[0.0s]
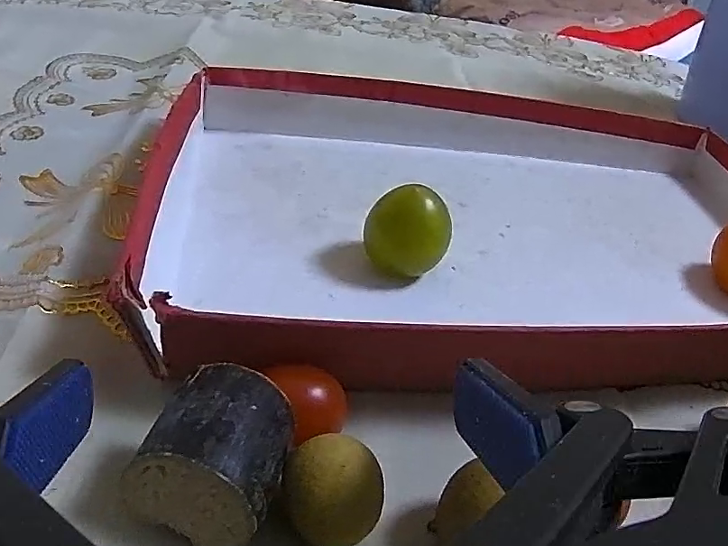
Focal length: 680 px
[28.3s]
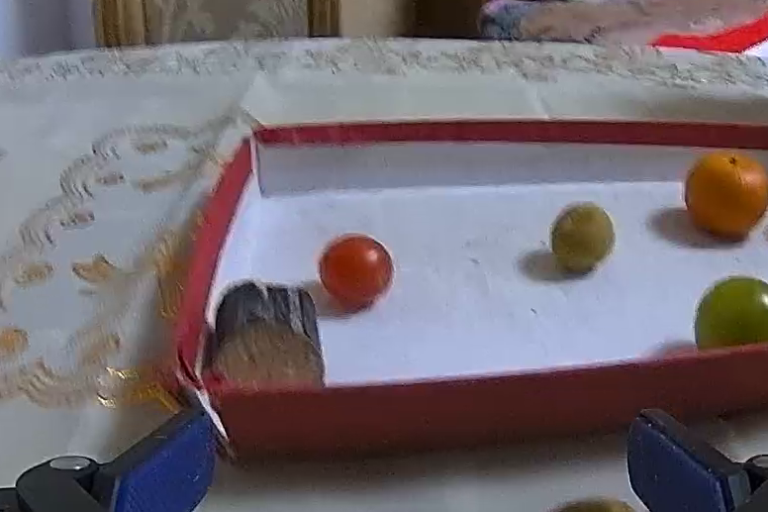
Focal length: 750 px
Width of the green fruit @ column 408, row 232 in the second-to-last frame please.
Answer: Looks like 3.6 cm.
